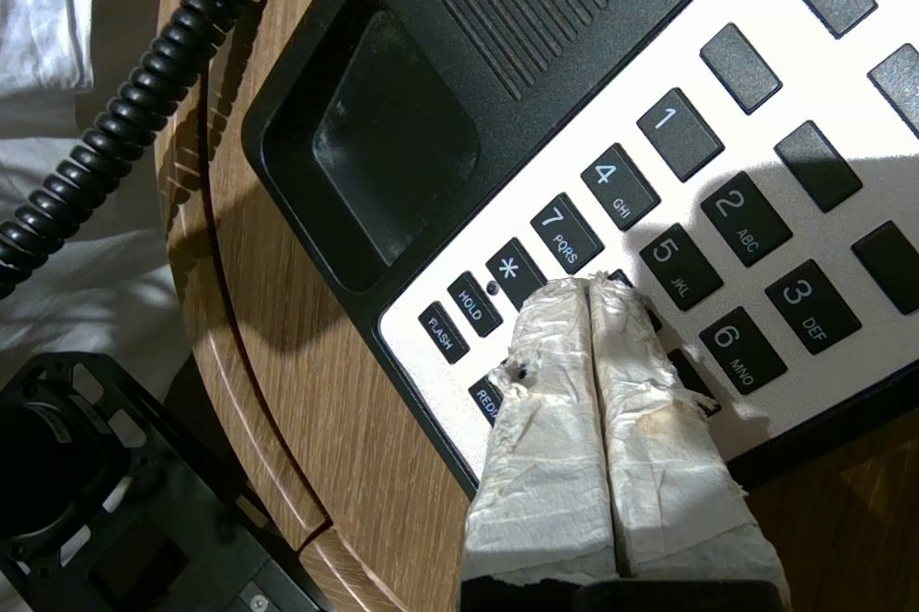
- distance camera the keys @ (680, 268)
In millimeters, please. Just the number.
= 114
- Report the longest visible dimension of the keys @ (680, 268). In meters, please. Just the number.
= 0.015
